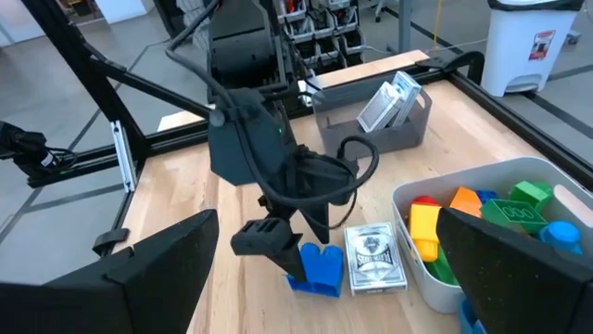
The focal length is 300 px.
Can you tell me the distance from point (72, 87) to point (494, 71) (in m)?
4.316

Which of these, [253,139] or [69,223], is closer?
[253,139]

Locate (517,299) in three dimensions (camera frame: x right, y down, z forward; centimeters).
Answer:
(5.3, 3.2, 7.2)

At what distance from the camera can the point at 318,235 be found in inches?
15.84

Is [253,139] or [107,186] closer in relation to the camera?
[253,139]

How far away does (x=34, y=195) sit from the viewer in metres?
2.223

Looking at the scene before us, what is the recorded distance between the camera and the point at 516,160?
372 mm

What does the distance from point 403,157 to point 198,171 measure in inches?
15.89

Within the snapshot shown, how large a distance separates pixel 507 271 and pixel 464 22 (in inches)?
141.13

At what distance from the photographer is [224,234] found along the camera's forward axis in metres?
0.482

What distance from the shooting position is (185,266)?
3.25 inches

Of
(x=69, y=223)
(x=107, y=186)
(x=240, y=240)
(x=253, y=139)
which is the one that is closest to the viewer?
(x=253, y=139)

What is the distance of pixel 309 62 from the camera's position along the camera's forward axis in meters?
2.231

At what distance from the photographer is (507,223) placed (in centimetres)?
31.1

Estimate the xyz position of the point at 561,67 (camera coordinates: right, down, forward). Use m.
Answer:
(1.844, -0.713, 2.082)

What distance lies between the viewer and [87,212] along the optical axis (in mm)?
1935

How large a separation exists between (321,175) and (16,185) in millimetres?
3082
